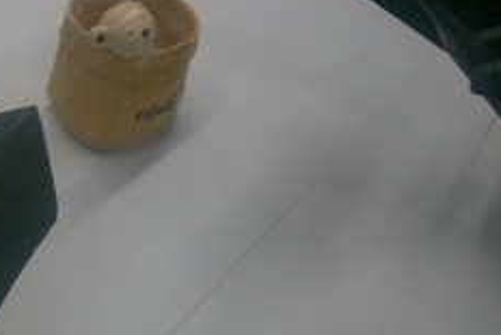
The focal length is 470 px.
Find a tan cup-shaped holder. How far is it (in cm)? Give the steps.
Pixel: (113, 94)
Opposite edges: (59, 48), (184, 83)
Apparent span = √((184 - 59)² + (83 - 48)²) = 130 px
True span ≈ 7.3 cm
Depth = focal length × true span / apparent span = 470 × 7.3 / 130 = 26.4 cm
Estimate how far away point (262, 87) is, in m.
0.393
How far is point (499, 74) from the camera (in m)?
0.276
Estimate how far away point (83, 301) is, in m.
0.238
